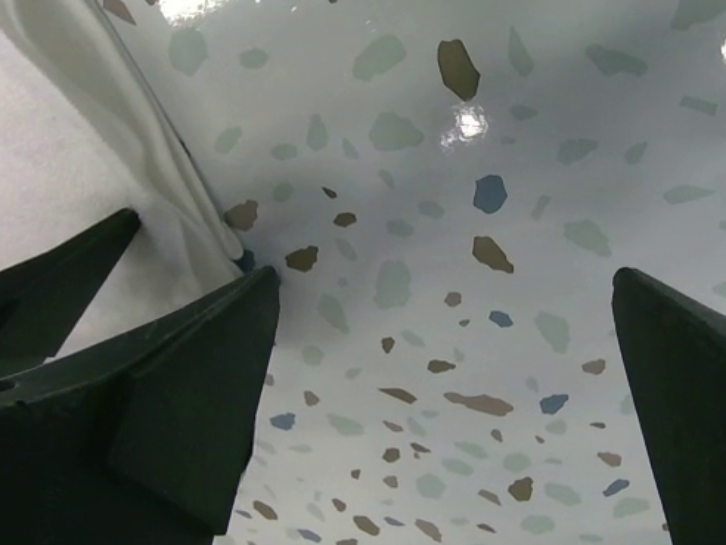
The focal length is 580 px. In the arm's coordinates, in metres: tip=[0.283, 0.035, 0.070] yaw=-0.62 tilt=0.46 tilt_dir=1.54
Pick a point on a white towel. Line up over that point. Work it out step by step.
White towel: at (73, 144)
Spot straight below the gripper: (495, 180)
Offset right in the picture ≈ -0.183 m
Offset up in the picture ≈ -0.003 m
Picture right, in the arm's axes = (cos(yaw), sin(yaw)) = (cos(-0.62), sin(-0.62)) = (0.814, -0.581)
Picture up, in the arm's axes = (-sin(yaw), cos(yaw)) = (0.581, 0.814)
Move = offset right × picture right + offset up × picture up = -0.183 × (0.814, -0.581) + (-0.003) × (0.581, 0.814) = (-0.151, 0.104) m
Target = tip + move = (0.283, 0.035) + (-0.151, 0.104) = (0.132, 0.139) m
Length of the move = √((-0.151)² + 0.104²) = 0.183 m
Already lined up (within 0.02 m)? 0.183 ≥ 0.02, so no
